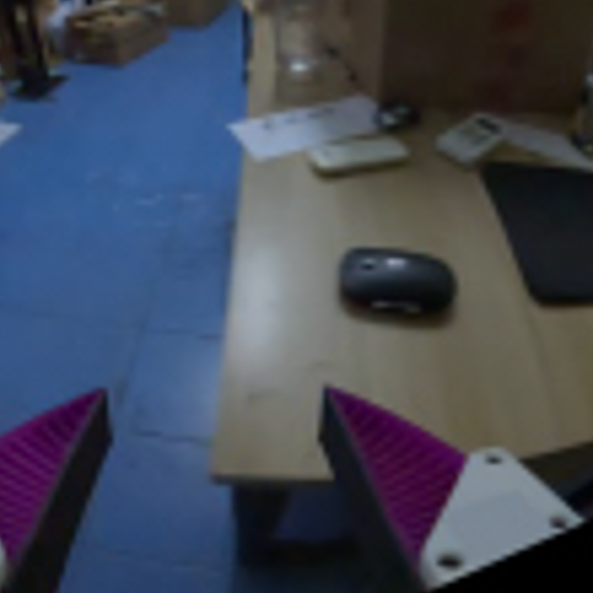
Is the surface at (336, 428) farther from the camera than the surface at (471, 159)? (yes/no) no
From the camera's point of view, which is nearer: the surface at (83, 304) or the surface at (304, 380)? surface at (304, 380)
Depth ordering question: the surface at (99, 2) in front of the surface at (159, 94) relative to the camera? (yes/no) no
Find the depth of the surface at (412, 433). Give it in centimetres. 13.5
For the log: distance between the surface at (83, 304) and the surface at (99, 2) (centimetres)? 242.8
